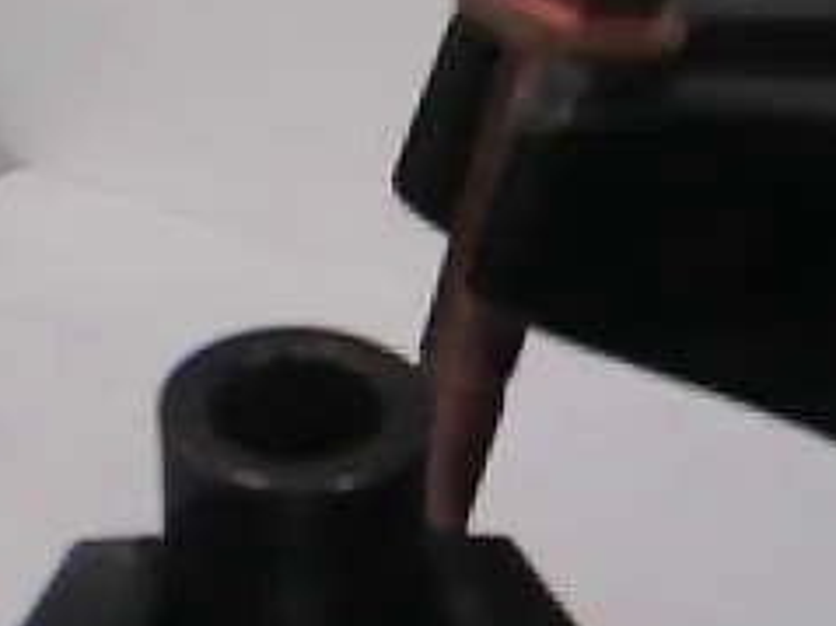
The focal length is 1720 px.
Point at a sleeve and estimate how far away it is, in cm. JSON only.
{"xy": [288, 603], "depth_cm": 10.5}
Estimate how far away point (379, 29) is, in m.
0.748
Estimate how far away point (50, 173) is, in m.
0.841
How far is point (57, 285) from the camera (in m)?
0.713
